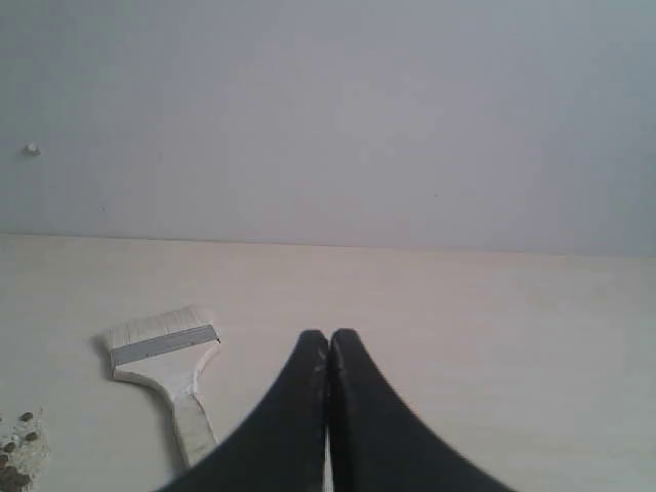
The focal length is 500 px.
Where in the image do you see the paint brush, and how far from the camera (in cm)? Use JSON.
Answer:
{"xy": [165, 355], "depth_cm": 47.5}

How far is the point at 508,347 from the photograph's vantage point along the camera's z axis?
496mm

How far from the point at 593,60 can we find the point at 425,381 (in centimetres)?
40.4

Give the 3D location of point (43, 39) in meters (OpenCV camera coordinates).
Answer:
(-0.343, -0.226, 0.617)

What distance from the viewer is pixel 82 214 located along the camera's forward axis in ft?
2.349

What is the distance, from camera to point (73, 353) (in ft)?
1.562

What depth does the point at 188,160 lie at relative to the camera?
2.190 feet

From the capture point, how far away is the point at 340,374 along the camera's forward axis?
0.312ft

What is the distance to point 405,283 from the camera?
0.610 metres

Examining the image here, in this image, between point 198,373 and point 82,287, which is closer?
point 198,373

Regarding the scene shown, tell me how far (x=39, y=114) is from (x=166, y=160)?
0.170 m

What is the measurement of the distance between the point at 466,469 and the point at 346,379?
3.0cm

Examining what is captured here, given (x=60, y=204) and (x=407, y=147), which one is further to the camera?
(x=60, y=204)

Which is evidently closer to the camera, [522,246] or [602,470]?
[602,470]

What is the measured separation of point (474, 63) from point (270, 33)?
9.33 inches

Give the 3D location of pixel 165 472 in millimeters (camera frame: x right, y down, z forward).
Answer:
(-113, 172, 358)

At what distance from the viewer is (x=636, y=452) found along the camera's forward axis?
15.00 inches

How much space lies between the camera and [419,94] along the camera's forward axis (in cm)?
60.3
